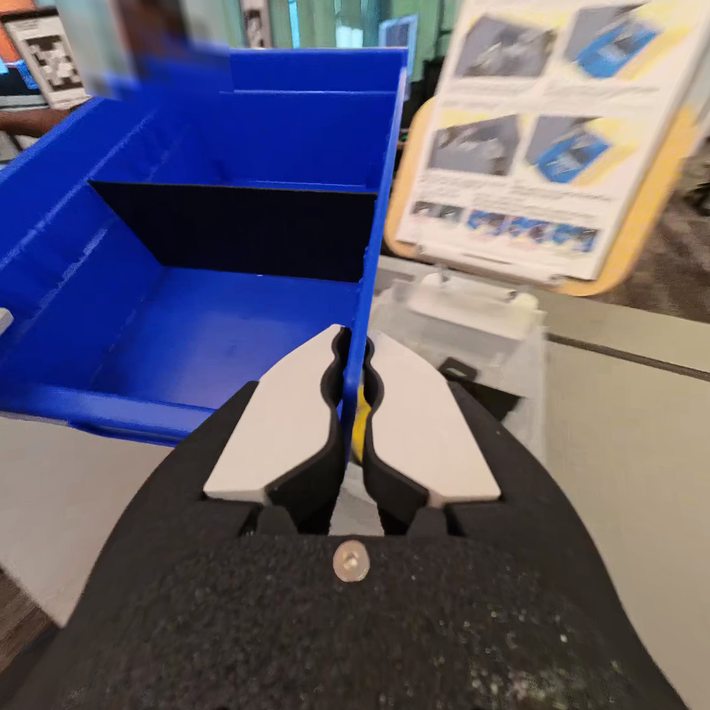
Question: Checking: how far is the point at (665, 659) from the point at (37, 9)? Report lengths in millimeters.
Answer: 2228 millimetres

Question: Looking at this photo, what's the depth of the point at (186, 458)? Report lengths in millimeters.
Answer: 70 millimetres

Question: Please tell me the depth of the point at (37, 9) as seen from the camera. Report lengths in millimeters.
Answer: 1091 millimetres

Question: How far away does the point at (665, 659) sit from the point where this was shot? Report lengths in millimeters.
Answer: 231 millimetres

